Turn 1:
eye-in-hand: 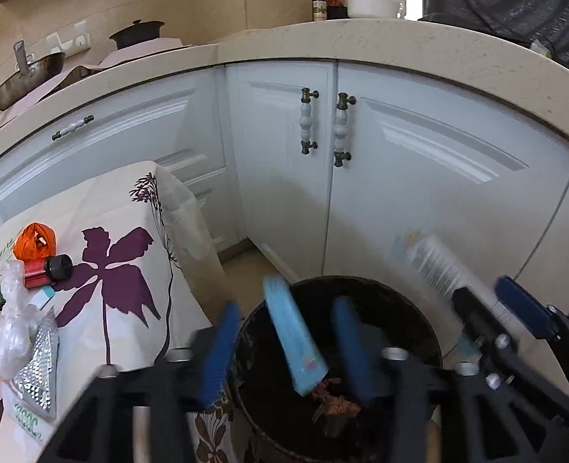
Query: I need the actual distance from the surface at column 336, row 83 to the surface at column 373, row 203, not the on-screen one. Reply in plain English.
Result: Best guess: 0.198 m.
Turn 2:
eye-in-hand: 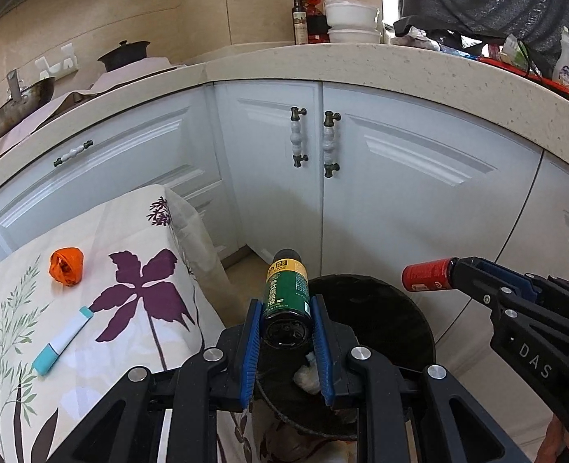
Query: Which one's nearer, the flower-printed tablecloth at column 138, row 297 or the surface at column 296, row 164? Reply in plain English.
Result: I'd say the flower-printed tablecloth at column 138, row 297.
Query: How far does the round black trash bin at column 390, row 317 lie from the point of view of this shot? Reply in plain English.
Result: 0.394 m or so.
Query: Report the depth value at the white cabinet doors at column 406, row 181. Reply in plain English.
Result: That's 0.336 m.
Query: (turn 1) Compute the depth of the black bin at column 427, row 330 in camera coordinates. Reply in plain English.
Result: Roughly 0.291 m from the viewpoint.
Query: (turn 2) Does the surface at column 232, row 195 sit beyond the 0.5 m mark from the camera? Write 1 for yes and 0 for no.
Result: 1
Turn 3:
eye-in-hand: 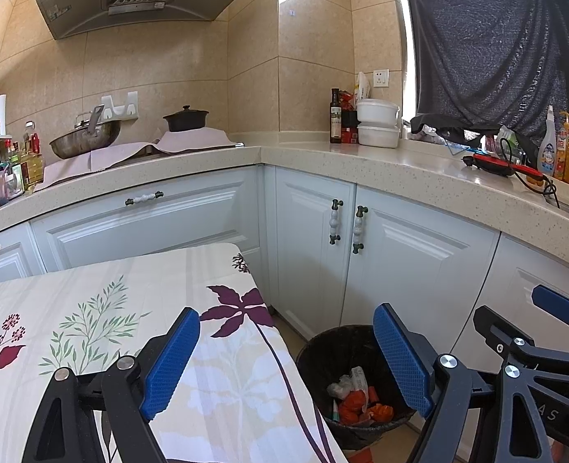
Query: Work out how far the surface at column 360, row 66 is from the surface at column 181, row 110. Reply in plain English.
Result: Looks like 0.917 m.
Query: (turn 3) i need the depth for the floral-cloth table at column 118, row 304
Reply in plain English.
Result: The floral-cloth table at column 118, row 304 sits about 0.334 m away.
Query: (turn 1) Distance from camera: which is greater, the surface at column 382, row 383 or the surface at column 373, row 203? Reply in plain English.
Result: the surface at column 373, row 203
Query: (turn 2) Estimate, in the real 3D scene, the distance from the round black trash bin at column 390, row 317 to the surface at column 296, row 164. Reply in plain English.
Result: I get 0.329 m.
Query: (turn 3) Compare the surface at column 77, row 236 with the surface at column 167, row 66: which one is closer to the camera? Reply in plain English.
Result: Pretty sure it's the surface at column 77, row 236.
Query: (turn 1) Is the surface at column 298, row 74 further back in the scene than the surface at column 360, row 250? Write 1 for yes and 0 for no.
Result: 0
